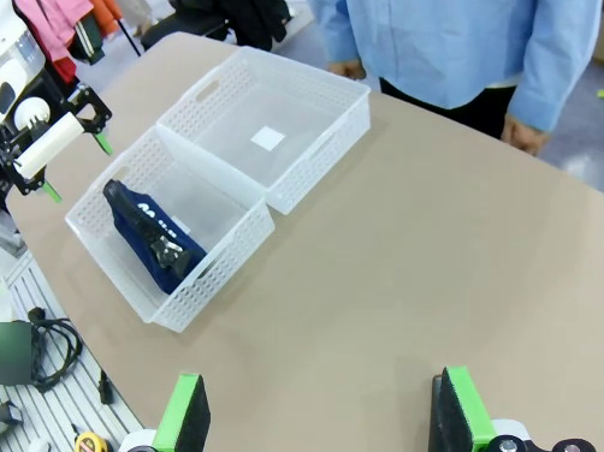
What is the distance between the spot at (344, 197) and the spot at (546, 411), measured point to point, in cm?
36.8 centimeters.

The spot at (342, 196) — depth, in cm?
59.0 centimeters.

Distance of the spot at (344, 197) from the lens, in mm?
587 millimeters.

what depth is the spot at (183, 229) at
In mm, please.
641 millimeters.

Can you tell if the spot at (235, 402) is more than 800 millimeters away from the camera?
No.

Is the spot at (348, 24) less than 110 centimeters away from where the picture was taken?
Yes.

